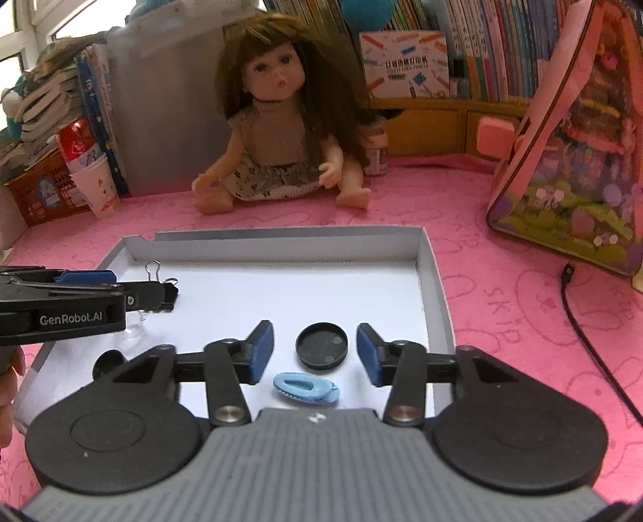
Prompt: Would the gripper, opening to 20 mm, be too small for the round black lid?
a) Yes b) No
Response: a) Yes

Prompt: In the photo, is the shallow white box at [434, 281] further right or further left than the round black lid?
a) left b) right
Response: b) right

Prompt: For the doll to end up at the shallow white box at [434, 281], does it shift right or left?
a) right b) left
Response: a) right

